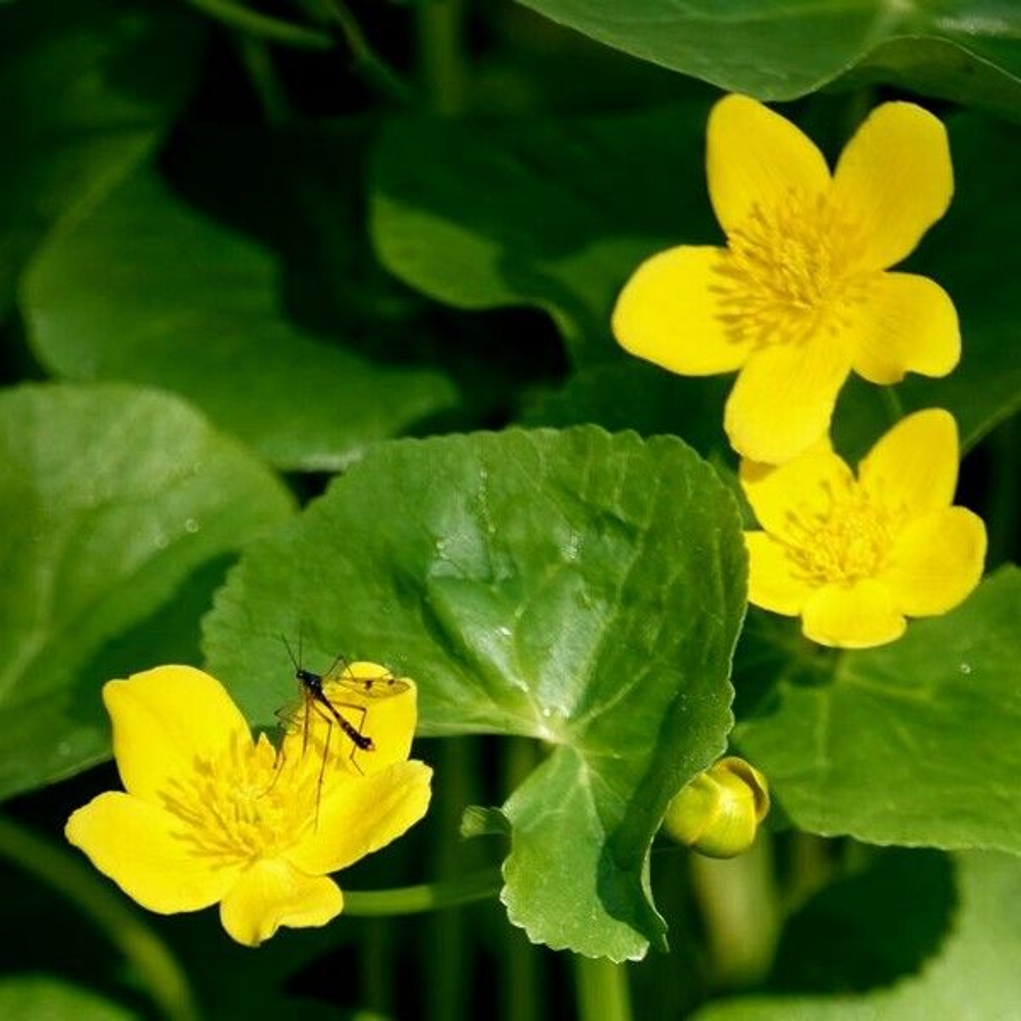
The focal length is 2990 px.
What is the longest dimension of the crane fly? Answer in a sentence.
Answer:
I'd say 1.9 cm.
Length of the yellow petal near (894, 181) (longest side)? Tell me briefly.
Answer:
1.8 cm end to end.
Do you know how wide the yellow flower near (800, 273) is? Tell me briefly.
Answer:
Something like 4.1 cm.
Judging by the image, how wide do you think the yellow petal near (894, 181) is? Tell me briefly.
Answer:
1.3 cm or so.
